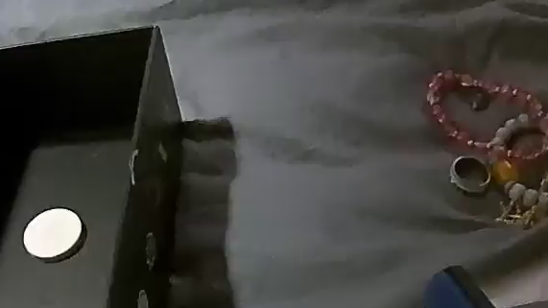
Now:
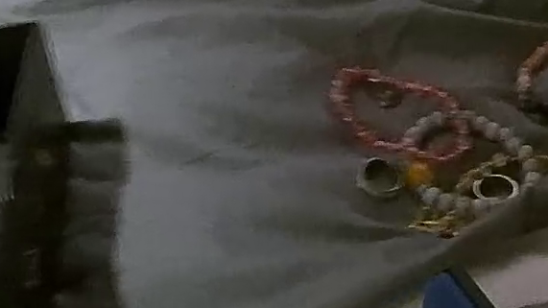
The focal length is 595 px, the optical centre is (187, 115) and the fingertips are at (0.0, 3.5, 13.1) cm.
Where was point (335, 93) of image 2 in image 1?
[430, 95]
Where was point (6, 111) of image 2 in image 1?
[135, 108]
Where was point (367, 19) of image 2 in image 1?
[459, 27]
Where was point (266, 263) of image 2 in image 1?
[365, 249]
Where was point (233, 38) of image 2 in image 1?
[337, 44]
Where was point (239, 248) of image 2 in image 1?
[341, 236]
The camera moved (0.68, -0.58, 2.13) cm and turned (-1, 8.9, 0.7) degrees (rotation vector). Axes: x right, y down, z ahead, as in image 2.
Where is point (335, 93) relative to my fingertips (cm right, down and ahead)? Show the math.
Same point in image 1: (430, 95)
Lens distortion: too large to triangulate
Depth ≈ 28.5 cm
Right of the camera = (x − centre x) × depth ÷ focal length = (335 − 187) × 28.5 ÷ 595 = 7.1 cm
Down from the camera = (y − centre y) × depth ÷ focal length = (93 − 115) × 28.5 ÷ 595 = -1.1 cm
Offset = (right, down, depth) − fingertips = (7.1, -1.1, 28.5) − (0.0, 3.5, 13.1) = (7.1, -4.6, 15.4) cm
Would closing now pinch that exact spot? no
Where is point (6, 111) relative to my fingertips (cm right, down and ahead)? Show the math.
Same point in image 1: (135, 108)
Lens distortion: too large to triangulate
Depth ≈ 28.5 cm
Right of the camera ≈ -9.0 cm
Down from the camera ≈ -0.2 cm
Offset = (right, down, depth) − fingertips = (-9.0, -0.2, 28.5) − (0.0, 3.5, 13.1) = (-9.0, -3.7, 15.4) cm
Would closing now pinch that exact spot? no
